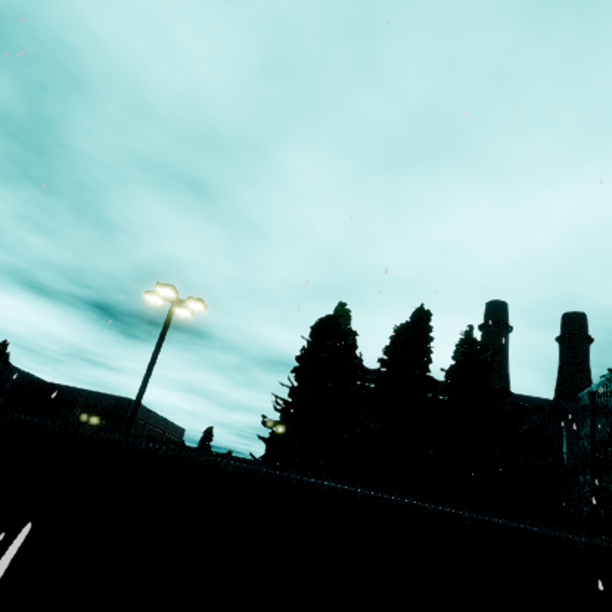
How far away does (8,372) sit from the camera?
73.8 meters

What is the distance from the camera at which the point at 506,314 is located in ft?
158

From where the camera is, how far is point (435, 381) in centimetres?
2138

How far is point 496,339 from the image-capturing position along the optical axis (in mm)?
46709

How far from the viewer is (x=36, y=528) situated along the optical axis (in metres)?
6.36

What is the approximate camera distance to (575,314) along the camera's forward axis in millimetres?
46963
